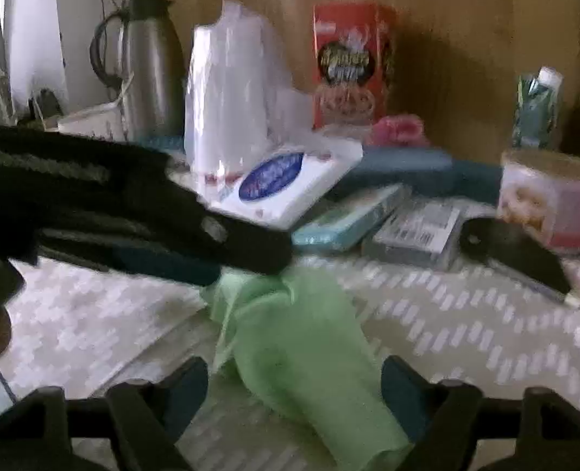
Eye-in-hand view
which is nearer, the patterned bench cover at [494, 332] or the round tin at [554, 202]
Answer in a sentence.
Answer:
Comparing the patterned bench cover at [494, 332] with the round tin at [554, 202], the nearer to the camera is the patterned bench cover.
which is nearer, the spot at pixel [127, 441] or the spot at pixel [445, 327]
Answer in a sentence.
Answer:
Comparing the spot at pixel [127, 441] with the spot at pixel [445, 327], the nearer to the camera is the spot at pixel [127, 441].
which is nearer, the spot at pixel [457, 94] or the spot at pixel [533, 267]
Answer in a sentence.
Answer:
Comparing the spot at pixel [457, 94] with the spot at pixel [533, 267], the nearer to the camera is the spot at pixel [533, 267].
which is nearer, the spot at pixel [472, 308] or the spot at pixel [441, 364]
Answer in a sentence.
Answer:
Comparing the spot at pixel [472, 308] with the spot at pixel [441, 364], the nearer to the camera is the spot at pixel [441, 364].
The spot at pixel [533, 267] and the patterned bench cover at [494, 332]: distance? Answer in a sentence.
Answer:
Between the spot at pixel [533, 267] and the patterned bench cover at [494, 332], the distance is 0.060 m.
